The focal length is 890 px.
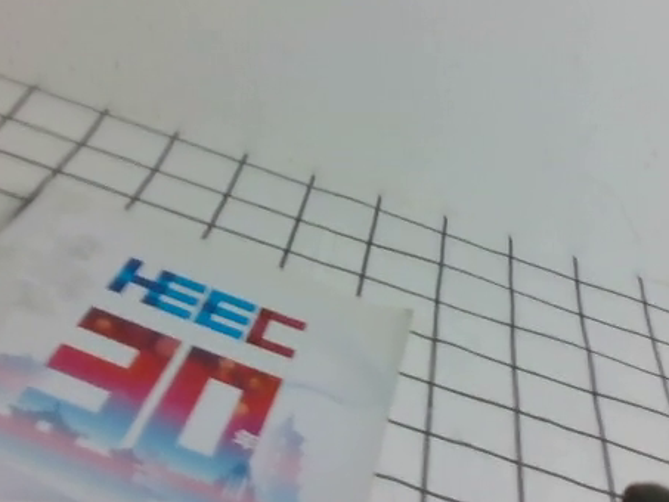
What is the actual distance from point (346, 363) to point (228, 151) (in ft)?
0.74

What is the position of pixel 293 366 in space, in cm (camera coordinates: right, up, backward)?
(-2.0, -5.6, -43.1)

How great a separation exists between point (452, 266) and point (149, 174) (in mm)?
200

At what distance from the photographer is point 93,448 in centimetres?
35.6

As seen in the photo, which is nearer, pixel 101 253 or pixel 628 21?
pixel 101 253

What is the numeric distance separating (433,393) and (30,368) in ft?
0.67

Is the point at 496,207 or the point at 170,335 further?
the point at 496,207

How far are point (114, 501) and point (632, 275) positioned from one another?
16.88 inches

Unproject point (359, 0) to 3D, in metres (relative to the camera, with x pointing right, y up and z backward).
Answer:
(0.015, 0.150, -0.552)

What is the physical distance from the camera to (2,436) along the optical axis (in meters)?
0.35

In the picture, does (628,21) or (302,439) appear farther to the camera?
(628,21)

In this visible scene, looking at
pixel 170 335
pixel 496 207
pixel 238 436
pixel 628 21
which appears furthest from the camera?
pixel 496 207

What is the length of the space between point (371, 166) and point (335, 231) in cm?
6.4

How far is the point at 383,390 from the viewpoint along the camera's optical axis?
430mm

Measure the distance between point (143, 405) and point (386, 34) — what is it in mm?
291

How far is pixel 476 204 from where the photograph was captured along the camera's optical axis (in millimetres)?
620

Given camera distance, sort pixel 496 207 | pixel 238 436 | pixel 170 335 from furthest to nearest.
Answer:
1. pixel 496 207
2. pixel 170 335
3. pixel 238 436

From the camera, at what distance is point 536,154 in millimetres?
595

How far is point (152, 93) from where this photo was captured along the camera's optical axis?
0.60 m

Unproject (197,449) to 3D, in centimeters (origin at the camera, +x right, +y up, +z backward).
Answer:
(-5.8, -8.3, -37.1)

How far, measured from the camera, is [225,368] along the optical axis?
0.42 metres

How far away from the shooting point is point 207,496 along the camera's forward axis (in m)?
0.35

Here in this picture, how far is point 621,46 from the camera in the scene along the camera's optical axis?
0.55 m
